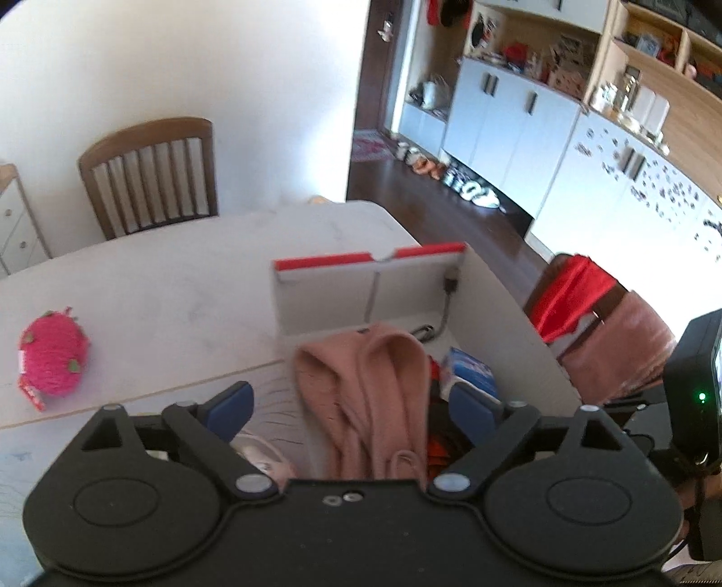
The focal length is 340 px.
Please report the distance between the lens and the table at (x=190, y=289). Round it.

~41 cm.

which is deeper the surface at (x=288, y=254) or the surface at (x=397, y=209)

The surface at (x=397, y=209).

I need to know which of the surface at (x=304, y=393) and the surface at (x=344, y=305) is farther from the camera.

The surface at (x=344, y=305).

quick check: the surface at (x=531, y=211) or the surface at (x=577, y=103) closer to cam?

The surface at (x=577, y=103).

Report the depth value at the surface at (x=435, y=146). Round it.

~245 cm.

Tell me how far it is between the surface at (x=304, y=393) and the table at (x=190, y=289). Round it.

~23 cm.

